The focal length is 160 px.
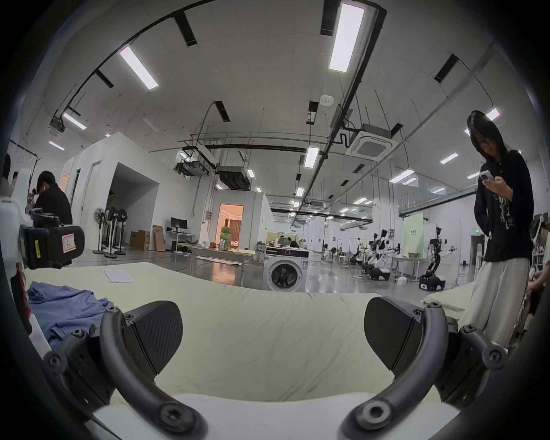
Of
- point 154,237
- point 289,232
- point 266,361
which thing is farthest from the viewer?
point 289,232

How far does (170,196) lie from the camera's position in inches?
208.95

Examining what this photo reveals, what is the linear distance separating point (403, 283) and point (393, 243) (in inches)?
127.79

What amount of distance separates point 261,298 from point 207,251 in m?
1.295

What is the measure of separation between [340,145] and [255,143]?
3.839 m

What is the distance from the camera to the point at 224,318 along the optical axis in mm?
583

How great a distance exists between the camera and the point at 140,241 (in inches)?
162.92

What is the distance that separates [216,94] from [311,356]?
6.277 m

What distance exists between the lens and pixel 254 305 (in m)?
0.780

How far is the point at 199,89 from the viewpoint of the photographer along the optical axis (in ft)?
12.505

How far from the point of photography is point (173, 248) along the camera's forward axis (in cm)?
536.9

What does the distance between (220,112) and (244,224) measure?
188.42 inches

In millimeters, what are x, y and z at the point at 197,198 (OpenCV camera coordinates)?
(-3459, -974, 6648)

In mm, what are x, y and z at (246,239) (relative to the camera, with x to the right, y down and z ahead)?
(-1262, 845, 7024)

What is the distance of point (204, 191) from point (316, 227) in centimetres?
582.1

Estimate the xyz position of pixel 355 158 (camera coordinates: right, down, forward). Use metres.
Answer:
(4.004, -3.066, 7.120)

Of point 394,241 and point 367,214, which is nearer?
point 394,241

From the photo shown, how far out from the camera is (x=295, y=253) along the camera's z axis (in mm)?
2126

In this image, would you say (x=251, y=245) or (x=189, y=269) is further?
(x=251, y=245)

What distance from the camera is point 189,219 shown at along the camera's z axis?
648.1 cm

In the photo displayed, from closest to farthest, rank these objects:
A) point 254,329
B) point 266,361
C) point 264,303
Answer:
point 266,361 → point 254,329 → point 264,303

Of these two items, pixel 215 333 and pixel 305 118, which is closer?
pixel 215 333

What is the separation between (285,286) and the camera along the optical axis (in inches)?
84.61
